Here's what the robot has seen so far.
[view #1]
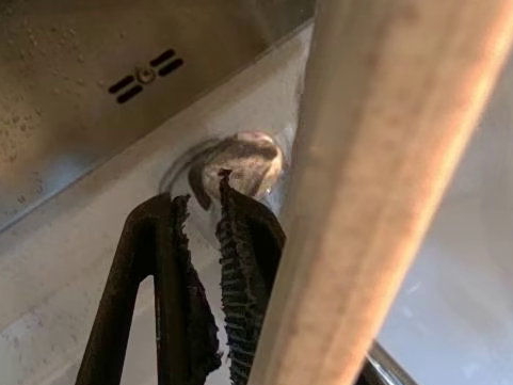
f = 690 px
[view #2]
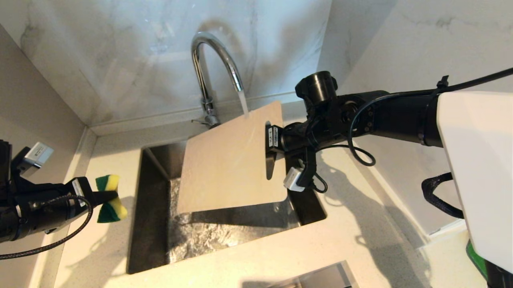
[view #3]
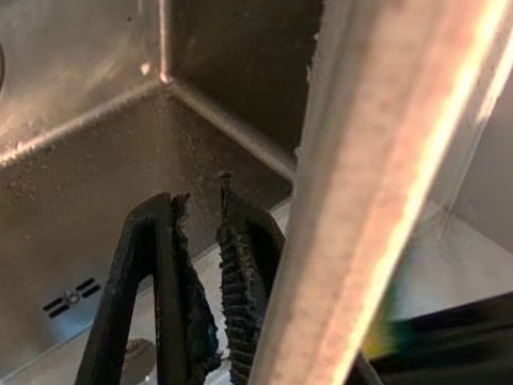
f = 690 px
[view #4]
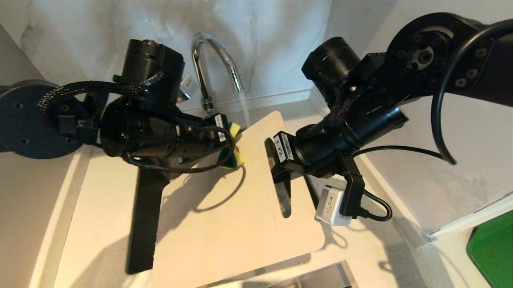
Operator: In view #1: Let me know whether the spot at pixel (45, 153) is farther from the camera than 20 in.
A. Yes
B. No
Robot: B.
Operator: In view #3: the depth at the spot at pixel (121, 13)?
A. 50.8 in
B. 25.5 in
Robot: B.
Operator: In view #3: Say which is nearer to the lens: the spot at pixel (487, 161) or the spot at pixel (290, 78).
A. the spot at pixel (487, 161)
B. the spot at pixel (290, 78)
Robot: B.
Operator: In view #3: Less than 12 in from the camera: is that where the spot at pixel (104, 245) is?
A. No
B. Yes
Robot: A.
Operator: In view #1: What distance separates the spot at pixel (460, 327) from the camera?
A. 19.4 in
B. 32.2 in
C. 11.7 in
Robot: A.
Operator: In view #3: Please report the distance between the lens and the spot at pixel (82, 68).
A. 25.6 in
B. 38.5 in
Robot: A.
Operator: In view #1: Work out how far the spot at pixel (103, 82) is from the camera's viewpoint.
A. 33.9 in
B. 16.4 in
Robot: B.
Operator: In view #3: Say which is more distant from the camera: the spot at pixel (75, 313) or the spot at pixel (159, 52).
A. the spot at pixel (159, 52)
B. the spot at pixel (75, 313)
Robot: A.
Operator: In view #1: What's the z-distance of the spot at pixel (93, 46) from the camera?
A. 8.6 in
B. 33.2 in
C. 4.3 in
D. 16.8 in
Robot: D.
